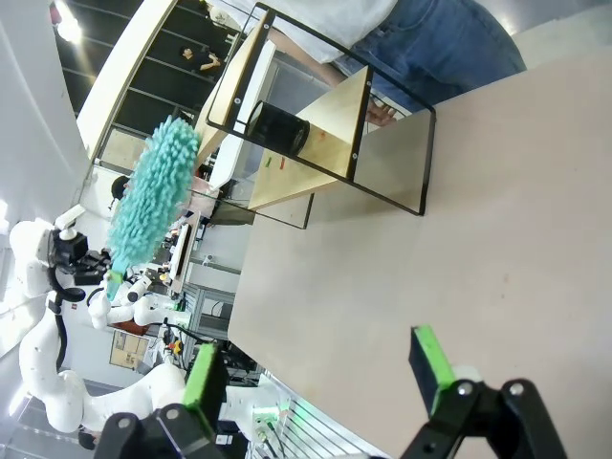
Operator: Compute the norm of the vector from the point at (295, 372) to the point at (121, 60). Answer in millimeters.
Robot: ~5455 millimeters.
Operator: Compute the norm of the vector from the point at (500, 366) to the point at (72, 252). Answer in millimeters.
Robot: ~769 millimeters.
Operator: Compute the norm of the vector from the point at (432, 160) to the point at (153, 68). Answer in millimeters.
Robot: ~5510 millimeters.
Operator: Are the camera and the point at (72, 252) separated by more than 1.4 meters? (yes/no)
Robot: No.
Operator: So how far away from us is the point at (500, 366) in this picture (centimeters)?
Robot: ~34 centimeters.
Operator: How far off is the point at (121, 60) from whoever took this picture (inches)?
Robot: ~169 inches.
